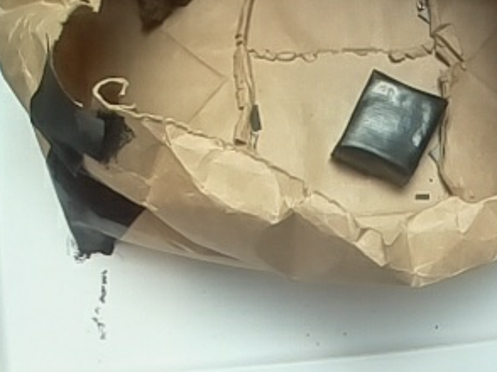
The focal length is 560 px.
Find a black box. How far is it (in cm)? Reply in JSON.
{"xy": [389, 124], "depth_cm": 27.8}
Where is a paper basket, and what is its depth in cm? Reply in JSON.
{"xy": [267, 213], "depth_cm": 18.3}
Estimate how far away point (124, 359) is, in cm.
29.1
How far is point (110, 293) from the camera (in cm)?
29.4
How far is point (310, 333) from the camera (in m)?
0.286
